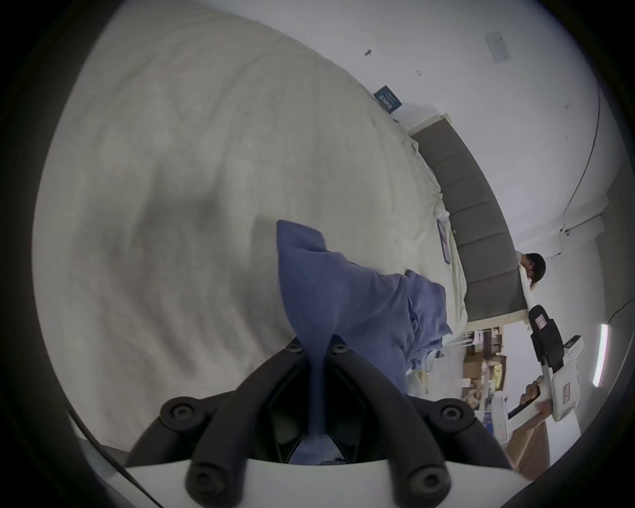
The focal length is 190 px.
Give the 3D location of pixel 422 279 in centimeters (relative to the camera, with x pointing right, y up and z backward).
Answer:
(20.8, -5.0, -33.5)

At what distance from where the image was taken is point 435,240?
54.5cm

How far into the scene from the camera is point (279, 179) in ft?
0.59

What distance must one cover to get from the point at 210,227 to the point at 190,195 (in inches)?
1.23

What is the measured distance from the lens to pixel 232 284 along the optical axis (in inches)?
5.08

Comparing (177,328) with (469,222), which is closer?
(177,328)

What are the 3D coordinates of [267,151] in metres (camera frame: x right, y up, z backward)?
(-0.055, 0.111, -0.178)

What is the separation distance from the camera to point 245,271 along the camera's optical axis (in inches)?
5.43

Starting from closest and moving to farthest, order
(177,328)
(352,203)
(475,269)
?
1. (177,328)
2. (352,203)
3. (475,269)

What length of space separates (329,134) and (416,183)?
453mm

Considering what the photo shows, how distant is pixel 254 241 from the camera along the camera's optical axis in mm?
149

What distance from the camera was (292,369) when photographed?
0.07 metres

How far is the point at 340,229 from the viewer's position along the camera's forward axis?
0.746 feet

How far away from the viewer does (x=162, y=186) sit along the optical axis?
10.3 cm

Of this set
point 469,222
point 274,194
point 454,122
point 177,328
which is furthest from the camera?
point 454,122

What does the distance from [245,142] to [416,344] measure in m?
0.38

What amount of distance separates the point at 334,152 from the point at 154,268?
277 mm

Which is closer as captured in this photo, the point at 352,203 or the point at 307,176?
the point at 307,176

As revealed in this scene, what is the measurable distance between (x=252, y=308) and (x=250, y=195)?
0.10 meters

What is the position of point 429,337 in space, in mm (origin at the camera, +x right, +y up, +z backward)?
(208, -154, -288)

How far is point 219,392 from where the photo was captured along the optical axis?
9.7cm

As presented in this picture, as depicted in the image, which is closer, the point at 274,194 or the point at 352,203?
the point at 274,194

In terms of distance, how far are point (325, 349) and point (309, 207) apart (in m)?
0.15
